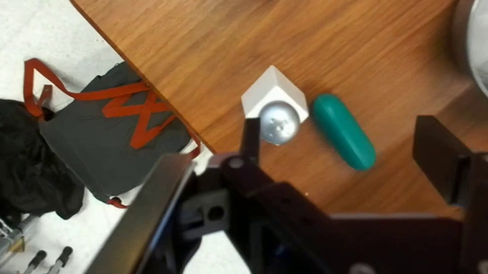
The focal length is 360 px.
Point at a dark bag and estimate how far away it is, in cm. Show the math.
Location: (17, 178)
Opposite edges: (22, 104), (22, 213)
Size in the image = 213 - 104 = 109 px
Physical size ≈ 30.5 cm
Depth = focal length * physical size / size in the image = 360 * 30.5 / 109 = 100.7 cm
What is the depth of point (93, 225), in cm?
109.3
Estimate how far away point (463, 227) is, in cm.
8.7
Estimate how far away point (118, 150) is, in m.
0.935
